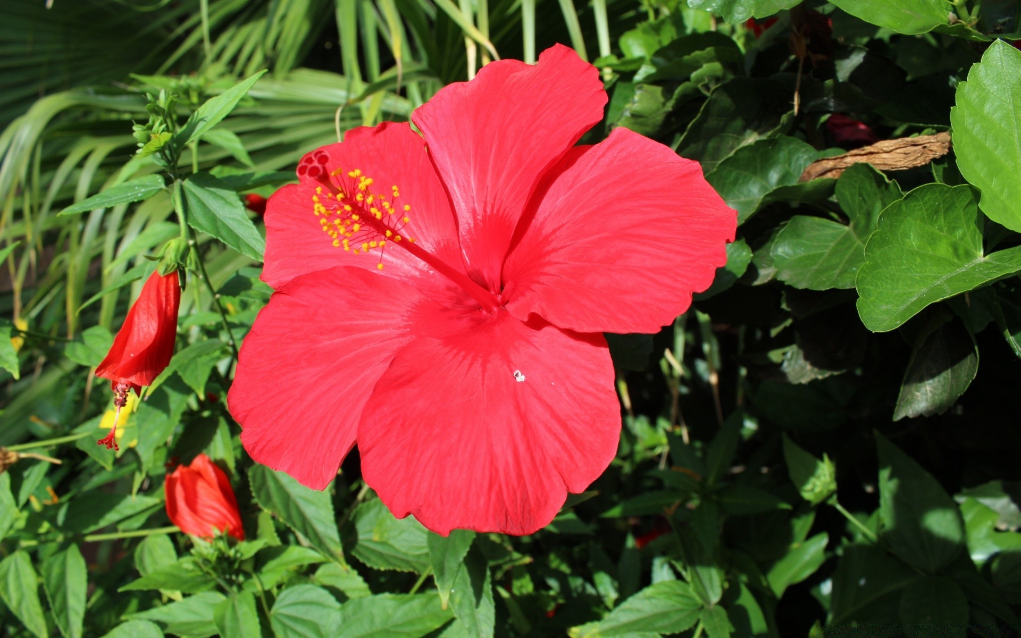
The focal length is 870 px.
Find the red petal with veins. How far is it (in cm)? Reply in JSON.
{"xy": [491, 425], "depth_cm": 22.8}
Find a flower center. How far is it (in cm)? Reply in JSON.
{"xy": [374, 220], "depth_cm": 26.5}
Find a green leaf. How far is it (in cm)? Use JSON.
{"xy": [916, 511], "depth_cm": 32.4}
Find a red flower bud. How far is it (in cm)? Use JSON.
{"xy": [145, 335], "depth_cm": 25.5}
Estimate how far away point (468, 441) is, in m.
0.227
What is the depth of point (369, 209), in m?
0.264
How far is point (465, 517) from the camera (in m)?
0.223
